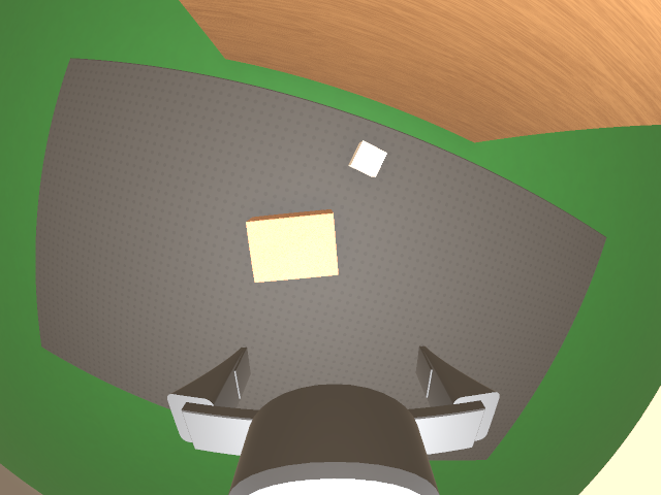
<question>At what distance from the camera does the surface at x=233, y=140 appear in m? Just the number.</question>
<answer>0.451</answer>
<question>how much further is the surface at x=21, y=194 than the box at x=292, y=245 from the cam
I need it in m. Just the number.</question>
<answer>0.795</answer>
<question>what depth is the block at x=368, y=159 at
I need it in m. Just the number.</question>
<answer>0.432</answer>
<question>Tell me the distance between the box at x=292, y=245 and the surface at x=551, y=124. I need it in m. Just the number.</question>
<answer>0.866</answer>
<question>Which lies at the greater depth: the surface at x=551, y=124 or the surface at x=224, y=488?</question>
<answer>surface at x=224, y=488</answer>
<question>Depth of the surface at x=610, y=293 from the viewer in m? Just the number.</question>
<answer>1.606</answer>
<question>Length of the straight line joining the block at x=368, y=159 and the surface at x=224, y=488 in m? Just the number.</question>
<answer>2.502</answer>
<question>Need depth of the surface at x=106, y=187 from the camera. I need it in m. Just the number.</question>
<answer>0.451</answer>
